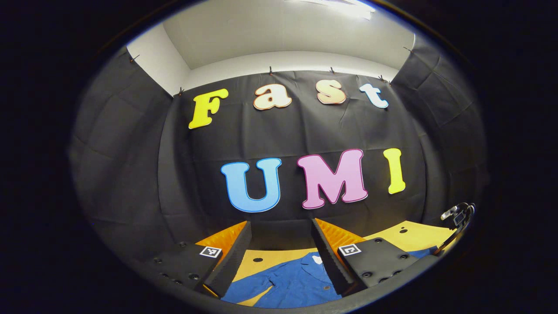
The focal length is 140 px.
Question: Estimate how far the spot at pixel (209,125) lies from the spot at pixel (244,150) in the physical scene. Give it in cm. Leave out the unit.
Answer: 33.1

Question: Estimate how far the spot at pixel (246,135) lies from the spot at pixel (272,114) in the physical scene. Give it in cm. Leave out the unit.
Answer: 20.5

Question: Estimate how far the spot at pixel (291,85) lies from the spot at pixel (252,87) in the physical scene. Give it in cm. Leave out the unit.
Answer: 27.2

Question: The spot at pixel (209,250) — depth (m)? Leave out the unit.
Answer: 0.066

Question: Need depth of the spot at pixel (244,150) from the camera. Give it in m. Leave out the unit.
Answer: 0.757

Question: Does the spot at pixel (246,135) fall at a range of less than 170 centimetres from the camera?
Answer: Yep

